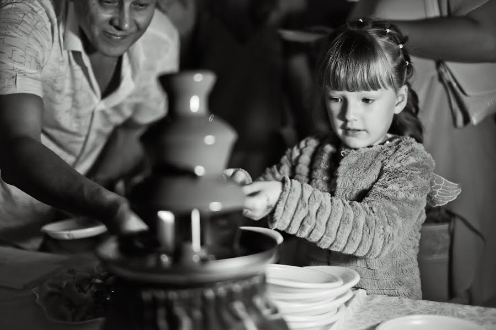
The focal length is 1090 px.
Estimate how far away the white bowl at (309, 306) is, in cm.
124.5
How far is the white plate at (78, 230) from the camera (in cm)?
153.8
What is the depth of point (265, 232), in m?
1.208
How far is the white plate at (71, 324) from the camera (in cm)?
129.2
